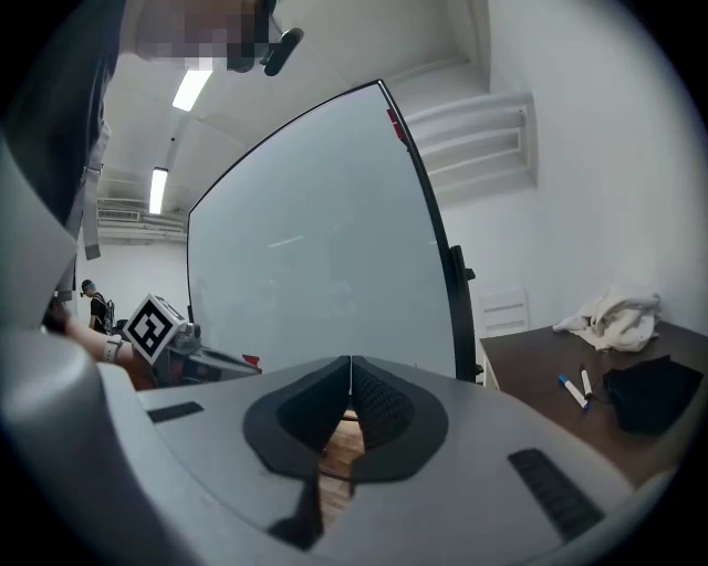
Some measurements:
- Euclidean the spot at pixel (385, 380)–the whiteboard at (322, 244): 37.6 centimetres.
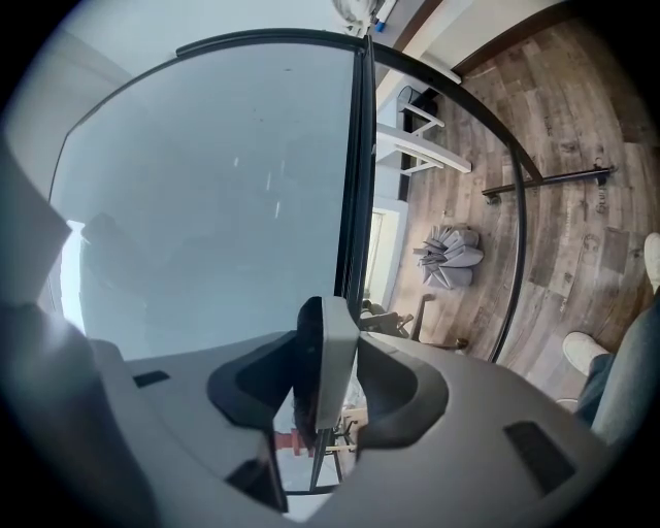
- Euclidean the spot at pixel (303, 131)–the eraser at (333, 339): 19.1 centimetres.
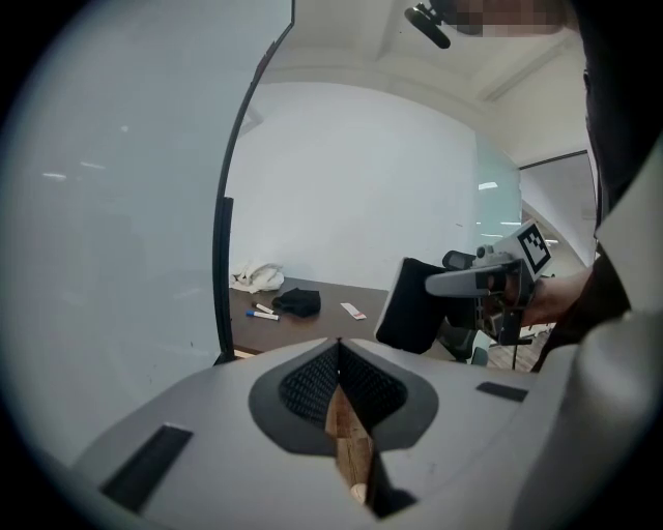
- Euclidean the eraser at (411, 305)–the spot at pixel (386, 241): 109.5 centimetres.
